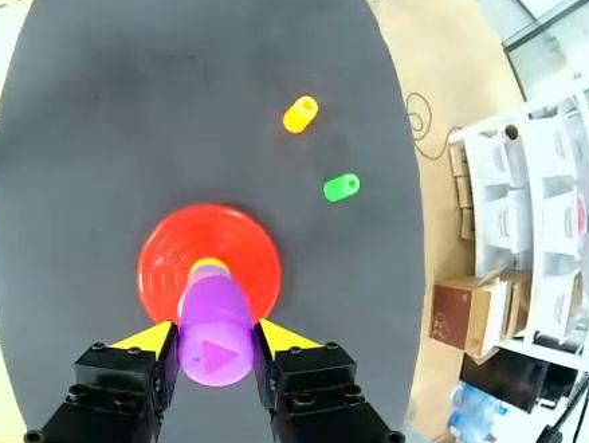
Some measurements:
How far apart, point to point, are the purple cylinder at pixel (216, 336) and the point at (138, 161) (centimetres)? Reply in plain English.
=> Straight-line distance, the purple cylinder at pixel (216, 336) to the point at (138, 161): 29.0 cm.
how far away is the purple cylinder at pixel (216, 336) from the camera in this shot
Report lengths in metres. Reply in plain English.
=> The purple cylinder at pixel (216, 336) lies at roughly 0.097 m from the camera.
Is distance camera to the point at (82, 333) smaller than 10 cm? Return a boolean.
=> False
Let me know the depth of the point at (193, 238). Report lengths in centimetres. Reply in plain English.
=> The point at (193, 238) has a depth from the camera of 30.6 cm.
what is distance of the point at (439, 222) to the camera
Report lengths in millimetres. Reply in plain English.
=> The point at (439, 222) appears at a camera distance of 1429 mm.
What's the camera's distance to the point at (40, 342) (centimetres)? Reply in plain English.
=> The point at (40, 342) sits 25.0 cm from the camera.
